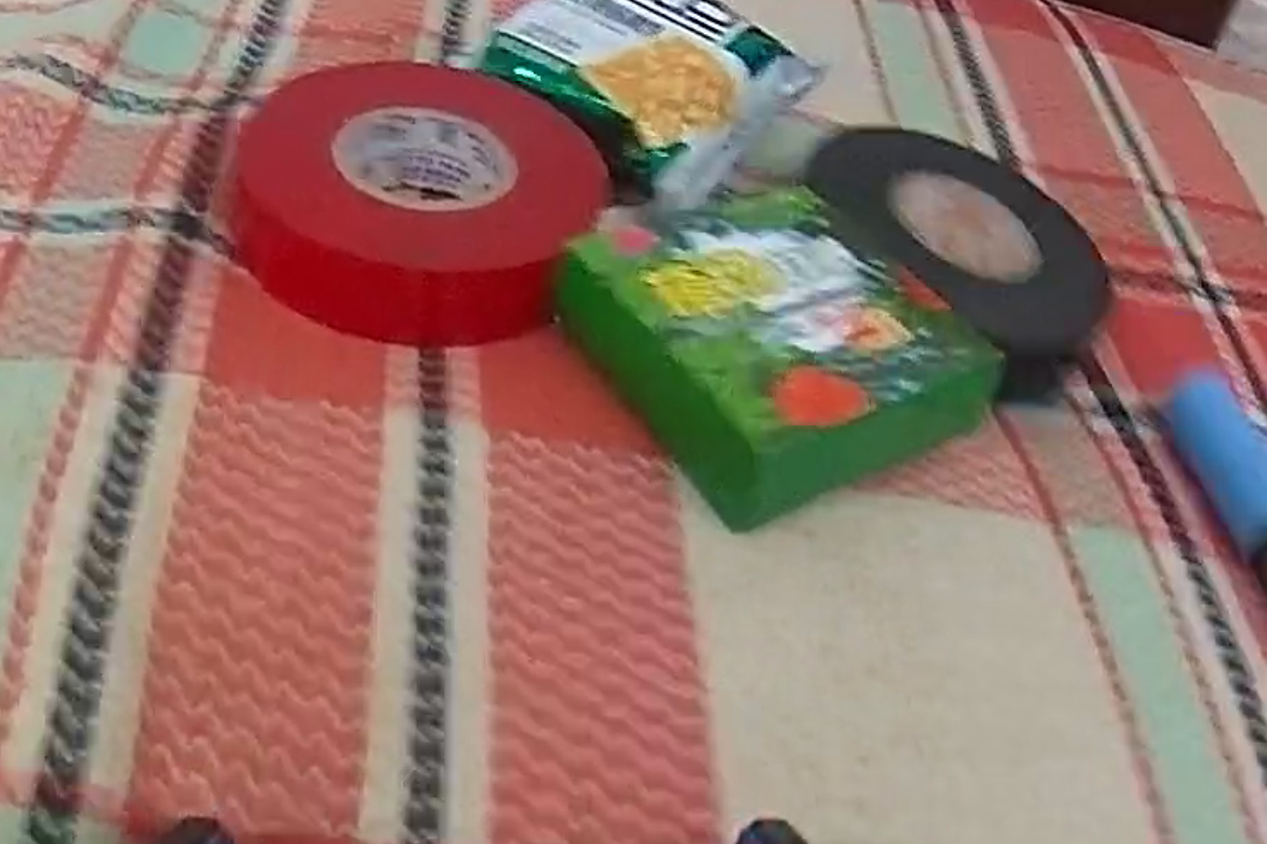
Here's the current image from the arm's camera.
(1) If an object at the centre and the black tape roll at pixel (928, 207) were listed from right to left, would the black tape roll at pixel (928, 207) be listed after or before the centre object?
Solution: before
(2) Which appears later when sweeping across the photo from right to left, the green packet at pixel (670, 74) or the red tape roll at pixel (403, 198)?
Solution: the red tape roll
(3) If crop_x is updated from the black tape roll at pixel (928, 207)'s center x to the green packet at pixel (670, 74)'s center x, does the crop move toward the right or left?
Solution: left
